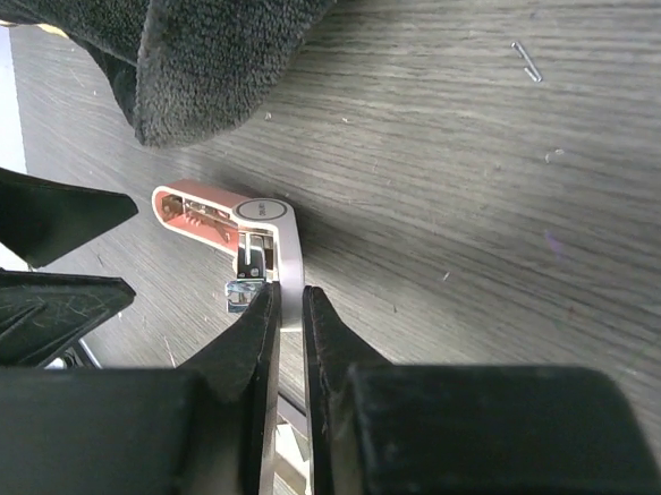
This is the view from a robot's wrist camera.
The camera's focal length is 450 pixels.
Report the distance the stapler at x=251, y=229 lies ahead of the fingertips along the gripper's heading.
The approach-axis offset between the TCP and the stapler at x=251, y=229 is 1.3 in.

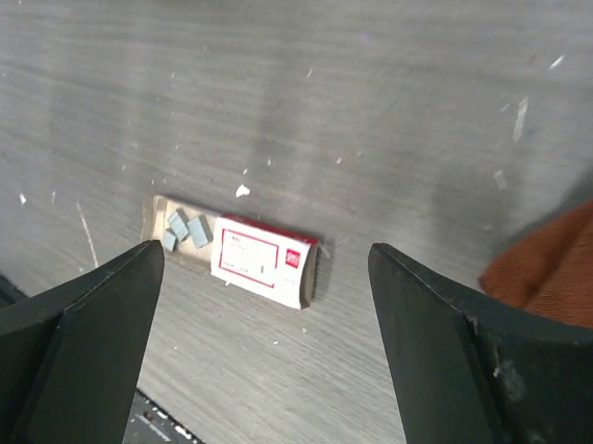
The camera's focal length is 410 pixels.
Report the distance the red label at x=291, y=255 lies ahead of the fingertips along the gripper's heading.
The approach-axis offset between the TCP and the red label at x=291, y=255 is 1.6 in.

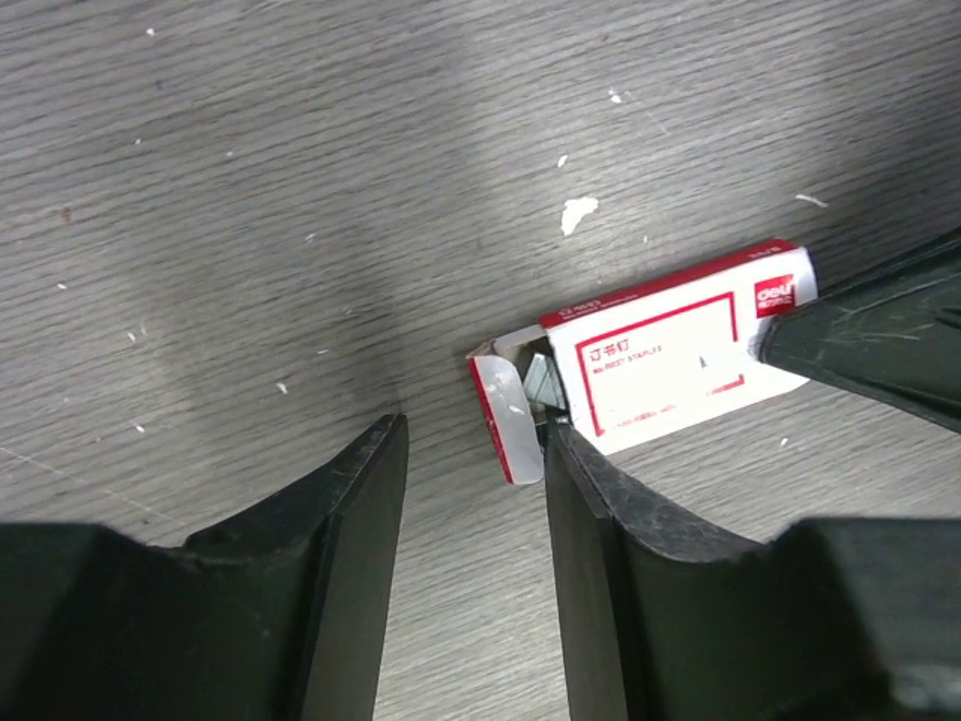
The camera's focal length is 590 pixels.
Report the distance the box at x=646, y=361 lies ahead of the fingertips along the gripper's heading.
The approach-axis offset between the TCP and the box at x=646, y=361 is 0.5 in.

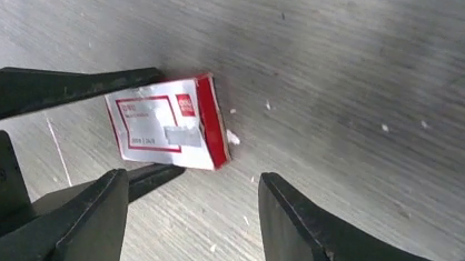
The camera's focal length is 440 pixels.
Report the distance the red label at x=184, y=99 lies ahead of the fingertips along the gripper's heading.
The approach-axis offset between the TCP and the red label at x=184, y=99 is 1.8 in.

